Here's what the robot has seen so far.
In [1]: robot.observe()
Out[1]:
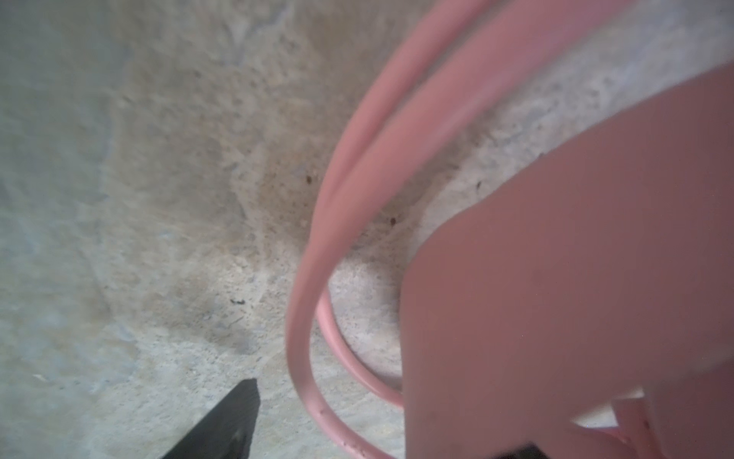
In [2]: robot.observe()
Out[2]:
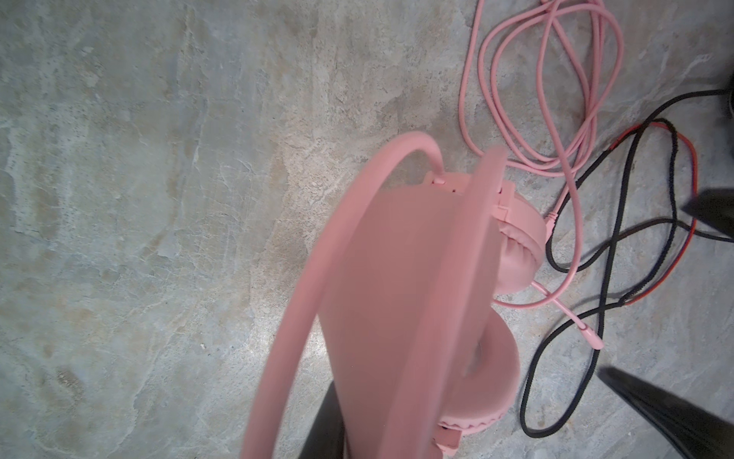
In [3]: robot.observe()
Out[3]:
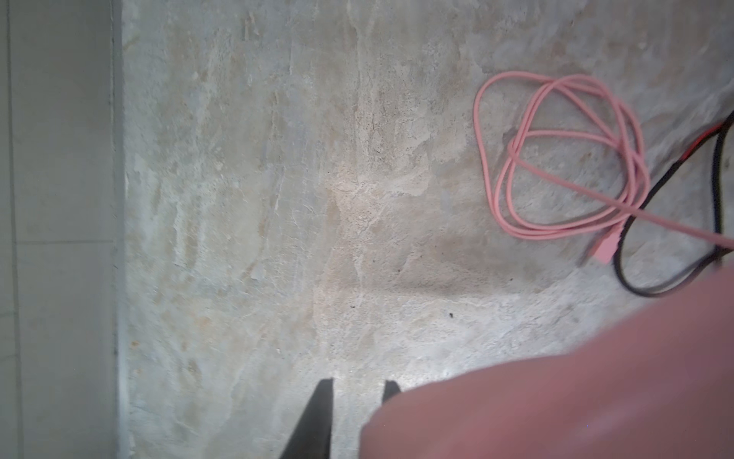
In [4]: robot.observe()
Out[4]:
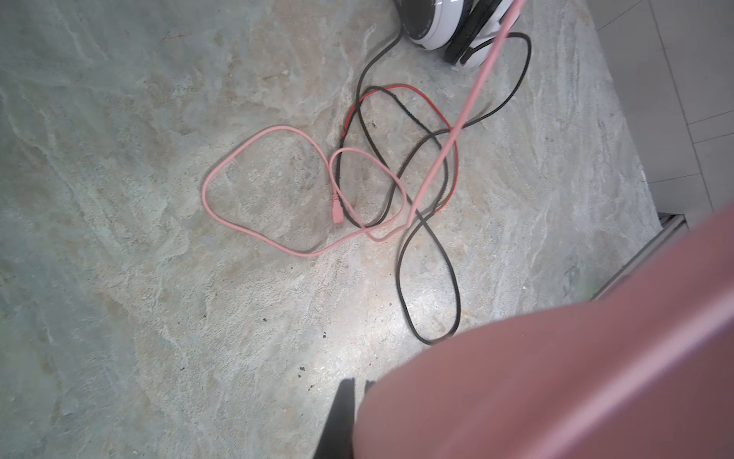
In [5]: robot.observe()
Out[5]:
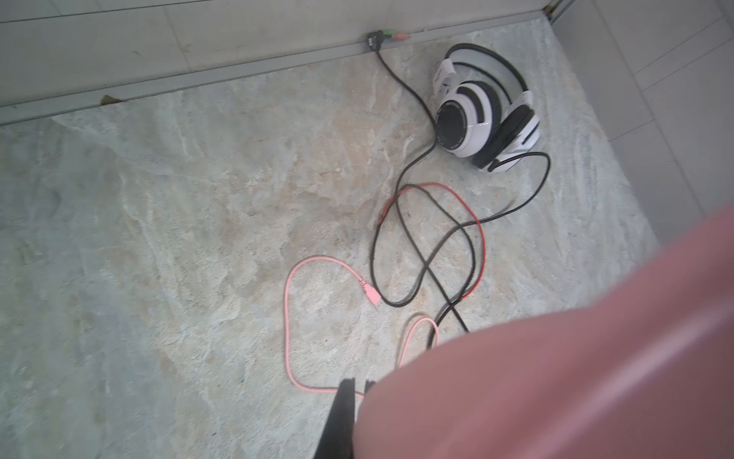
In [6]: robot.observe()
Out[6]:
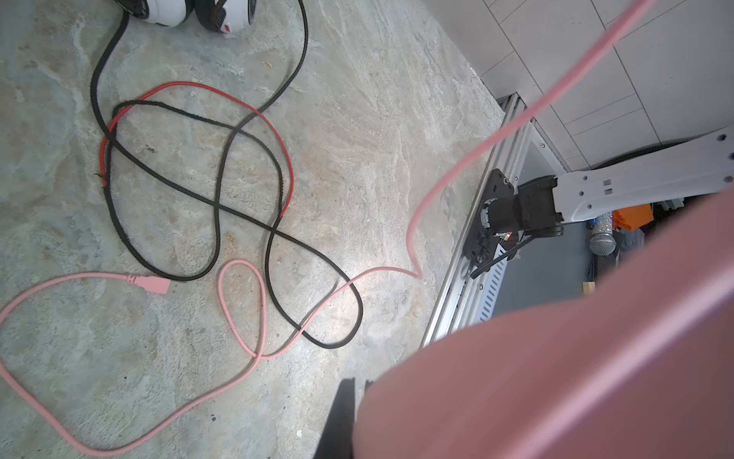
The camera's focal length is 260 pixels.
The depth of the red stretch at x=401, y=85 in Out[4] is 37.1 cm.
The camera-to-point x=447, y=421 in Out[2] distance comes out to 15.3 cm.
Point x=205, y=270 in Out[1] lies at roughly 8.2 cm from the camera.
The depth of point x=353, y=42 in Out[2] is 19.5 cm.
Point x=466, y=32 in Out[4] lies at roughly 32.7 cm from the camera.
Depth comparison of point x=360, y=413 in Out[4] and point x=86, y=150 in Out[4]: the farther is point x=86, y=150 in Out[4].
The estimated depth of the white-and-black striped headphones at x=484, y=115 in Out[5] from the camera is 35.8 cm.
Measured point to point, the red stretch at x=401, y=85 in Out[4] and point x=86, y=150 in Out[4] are 38.4 cm apart.
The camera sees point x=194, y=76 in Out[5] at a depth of 37.3 cm.
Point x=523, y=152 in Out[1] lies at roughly 6.9 cm from the camera.
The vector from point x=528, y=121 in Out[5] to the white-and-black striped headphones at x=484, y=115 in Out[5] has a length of 7.1 cm.
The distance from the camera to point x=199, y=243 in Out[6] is 28.7 cm.
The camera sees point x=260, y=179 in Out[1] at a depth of 6.8 cm.
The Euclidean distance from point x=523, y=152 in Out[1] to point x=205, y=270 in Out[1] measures 9.9 cm.
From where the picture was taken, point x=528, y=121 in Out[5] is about 37.1 cm away.
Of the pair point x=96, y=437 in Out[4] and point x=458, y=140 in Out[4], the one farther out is point x=458, y=140 in Out[4].
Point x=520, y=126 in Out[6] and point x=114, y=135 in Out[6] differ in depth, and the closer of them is point x=114, y=135 in Out[6].
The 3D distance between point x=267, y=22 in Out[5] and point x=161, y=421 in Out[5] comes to 50.1 cm.
